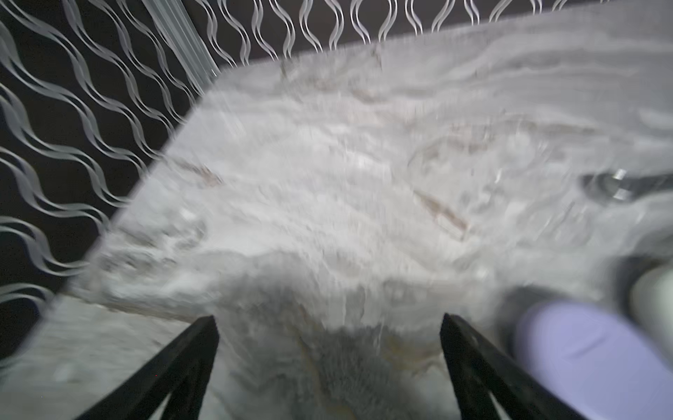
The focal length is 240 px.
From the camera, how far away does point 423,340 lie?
12.4 centimetres

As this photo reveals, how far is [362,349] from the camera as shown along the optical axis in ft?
0.41

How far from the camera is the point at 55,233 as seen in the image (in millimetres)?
234

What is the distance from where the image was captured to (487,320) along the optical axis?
12.3 cm

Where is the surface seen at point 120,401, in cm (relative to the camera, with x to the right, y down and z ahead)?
(-5.4, 4.9, 6.0)

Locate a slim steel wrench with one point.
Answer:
(619,188)

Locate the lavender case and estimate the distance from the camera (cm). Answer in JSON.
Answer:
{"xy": [582, 359], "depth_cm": 9.5}

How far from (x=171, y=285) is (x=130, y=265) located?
0.05 meters

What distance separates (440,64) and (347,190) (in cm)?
20.2

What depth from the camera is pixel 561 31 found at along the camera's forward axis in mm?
274

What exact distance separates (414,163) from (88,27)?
1.272ft

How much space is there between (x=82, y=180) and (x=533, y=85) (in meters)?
0.48

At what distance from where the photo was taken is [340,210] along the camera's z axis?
0.601ft

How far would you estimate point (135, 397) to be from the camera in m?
0.06

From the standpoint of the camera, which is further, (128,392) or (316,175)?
(316,175)

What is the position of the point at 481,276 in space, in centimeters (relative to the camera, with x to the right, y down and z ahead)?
(8.8, 4.4, 13.7)

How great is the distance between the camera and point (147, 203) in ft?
0.76

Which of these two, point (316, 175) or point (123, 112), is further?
point (123, 112)

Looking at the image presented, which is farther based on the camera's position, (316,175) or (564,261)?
(316,175)
